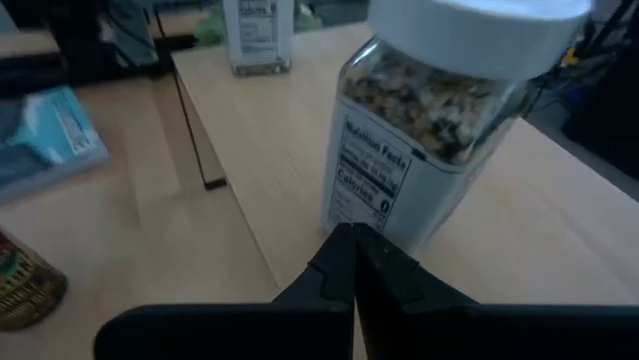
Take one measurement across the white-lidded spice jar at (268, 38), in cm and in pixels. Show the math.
Physical span ≈ 4.1 cm
Endpoints: (227, 38), (292, 38)
Span in the image = 292 - 227 = 65 px
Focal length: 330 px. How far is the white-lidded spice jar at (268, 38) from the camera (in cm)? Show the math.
Depth = focal length × physical span / span in the image = 330 × 4.1 / 65 = 20.8 cm
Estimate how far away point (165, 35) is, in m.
0.508
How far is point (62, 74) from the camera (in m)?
0.417
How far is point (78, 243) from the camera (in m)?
0.289
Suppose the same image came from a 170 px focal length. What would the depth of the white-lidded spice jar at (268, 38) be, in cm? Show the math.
Depth = focal length × physical span / span in the image = 170 × 4.1 / 65 = 10.7 cm
